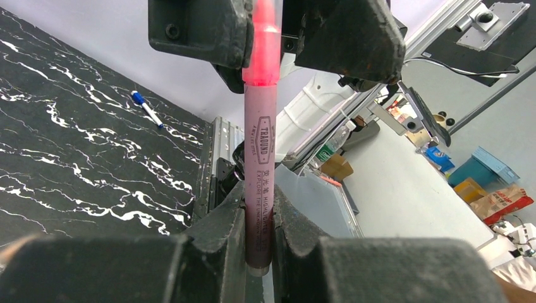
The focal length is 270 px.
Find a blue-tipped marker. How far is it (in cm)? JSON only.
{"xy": [138, 99], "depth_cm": 61.6}
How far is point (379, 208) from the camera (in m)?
2.518
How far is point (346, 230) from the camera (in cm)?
86.8
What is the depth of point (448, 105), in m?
2.678
